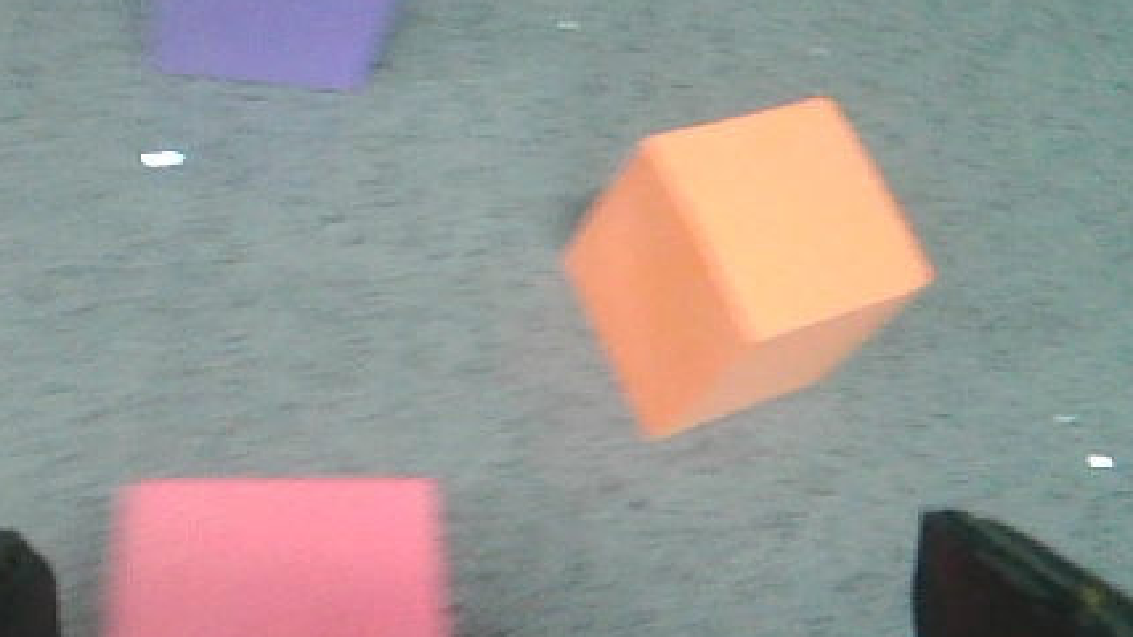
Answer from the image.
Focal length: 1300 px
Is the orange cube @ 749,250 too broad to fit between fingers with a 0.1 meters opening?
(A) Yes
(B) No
(B)
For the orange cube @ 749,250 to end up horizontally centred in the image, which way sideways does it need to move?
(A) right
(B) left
(B)
